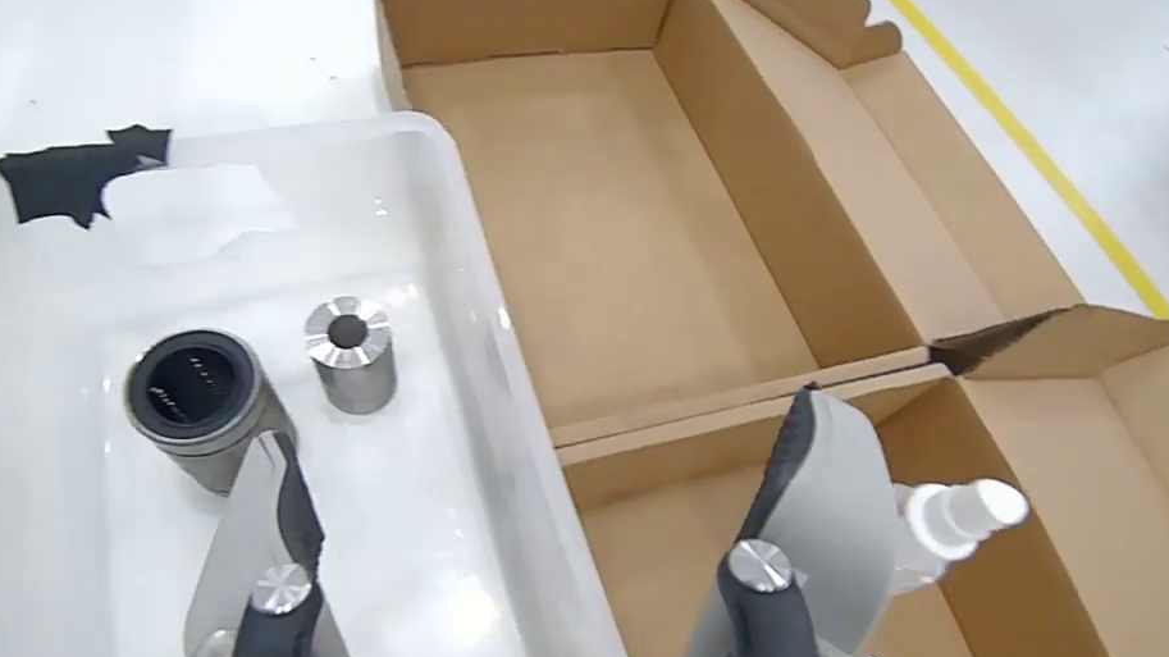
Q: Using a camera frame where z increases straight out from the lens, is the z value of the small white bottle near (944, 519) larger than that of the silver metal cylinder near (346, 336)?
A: no
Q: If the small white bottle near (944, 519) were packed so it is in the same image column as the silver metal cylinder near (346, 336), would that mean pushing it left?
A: yes
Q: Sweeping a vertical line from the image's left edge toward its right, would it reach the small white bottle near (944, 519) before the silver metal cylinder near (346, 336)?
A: no
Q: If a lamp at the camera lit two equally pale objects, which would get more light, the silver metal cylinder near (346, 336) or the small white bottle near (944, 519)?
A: the small white bottle
